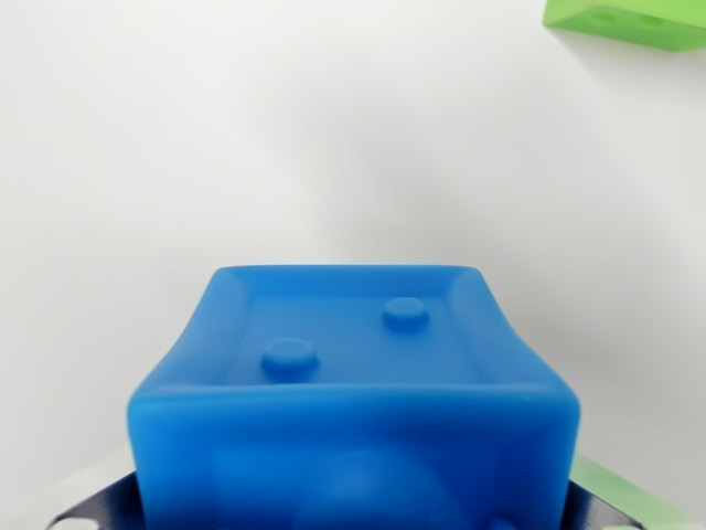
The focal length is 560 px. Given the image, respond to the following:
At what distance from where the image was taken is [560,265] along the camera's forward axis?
0.755ft

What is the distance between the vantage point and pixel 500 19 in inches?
7.99

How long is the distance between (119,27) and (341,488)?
0.637 feet

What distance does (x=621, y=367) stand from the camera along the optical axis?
243 mm

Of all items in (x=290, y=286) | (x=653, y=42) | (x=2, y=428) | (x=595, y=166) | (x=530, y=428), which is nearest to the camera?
(x=530, y=428)

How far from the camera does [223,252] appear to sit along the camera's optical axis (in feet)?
0.747

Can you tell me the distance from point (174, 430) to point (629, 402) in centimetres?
23.1

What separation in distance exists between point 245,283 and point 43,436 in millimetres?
205

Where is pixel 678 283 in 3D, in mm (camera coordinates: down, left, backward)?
(7, -131, -232)

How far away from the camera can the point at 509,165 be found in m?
0.218

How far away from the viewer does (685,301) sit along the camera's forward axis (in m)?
0.235

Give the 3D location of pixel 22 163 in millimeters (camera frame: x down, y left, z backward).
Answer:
(-40, 131, -217)

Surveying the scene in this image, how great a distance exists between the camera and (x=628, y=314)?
23.6 centimetres

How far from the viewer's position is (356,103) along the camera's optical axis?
211mm

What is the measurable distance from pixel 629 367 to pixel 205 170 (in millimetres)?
196

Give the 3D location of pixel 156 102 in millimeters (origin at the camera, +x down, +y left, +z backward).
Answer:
(-62, 77, -211)

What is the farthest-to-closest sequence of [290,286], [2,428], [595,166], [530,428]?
[2,428]
[595,166]
[290,286]
[530,428]

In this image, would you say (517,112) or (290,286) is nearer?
(290,286)

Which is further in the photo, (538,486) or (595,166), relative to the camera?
(595,166)

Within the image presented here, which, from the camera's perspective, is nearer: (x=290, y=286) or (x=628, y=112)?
(x=290, y=286)

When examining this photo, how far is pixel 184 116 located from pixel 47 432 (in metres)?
0.155

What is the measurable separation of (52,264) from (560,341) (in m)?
0.214

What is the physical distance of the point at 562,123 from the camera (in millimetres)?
214
